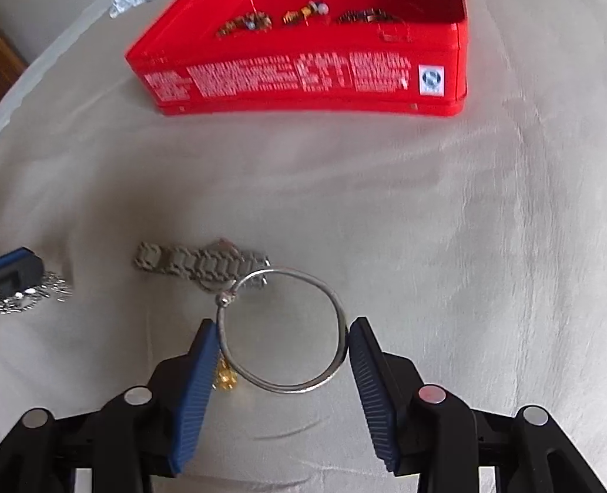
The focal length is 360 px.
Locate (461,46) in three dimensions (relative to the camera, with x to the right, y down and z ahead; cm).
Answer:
(8.8, -10.8, 16.2)

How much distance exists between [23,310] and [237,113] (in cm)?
23.8

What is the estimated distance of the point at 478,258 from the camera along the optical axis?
0.544 feet

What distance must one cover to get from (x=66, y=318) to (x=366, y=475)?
0.715 feet

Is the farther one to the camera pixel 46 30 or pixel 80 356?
pixel 46 30

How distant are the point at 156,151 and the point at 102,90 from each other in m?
0.18

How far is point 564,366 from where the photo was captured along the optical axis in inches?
5.13

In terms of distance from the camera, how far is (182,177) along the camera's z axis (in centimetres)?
24.2

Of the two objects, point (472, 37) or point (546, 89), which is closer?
point (546, 89)

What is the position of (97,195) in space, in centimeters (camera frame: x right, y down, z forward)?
(-16.9, -4.1, 26.1)

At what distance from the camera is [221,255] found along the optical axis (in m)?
0.20

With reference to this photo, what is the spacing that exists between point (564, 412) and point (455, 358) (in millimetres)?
64

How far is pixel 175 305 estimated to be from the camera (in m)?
0.20

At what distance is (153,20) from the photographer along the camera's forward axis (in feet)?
1.38

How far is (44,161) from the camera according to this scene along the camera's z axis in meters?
0.32

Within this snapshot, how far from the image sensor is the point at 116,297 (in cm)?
21.1

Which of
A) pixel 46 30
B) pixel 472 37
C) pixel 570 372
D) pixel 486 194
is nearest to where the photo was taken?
pixel 570 372

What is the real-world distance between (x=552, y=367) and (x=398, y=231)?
0.11 m

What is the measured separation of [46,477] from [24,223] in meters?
0.33

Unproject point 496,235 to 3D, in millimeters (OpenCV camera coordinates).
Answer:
(100, -5, 168)

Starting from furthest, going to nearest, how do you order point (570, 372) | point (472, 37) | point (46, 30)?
1. point (46, 30)
2. point (472, 37)
3. point (570, 372)

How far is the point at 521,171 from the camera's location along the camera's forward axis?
0.587 feet

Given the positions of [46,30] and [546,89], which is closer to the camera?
[546,89]
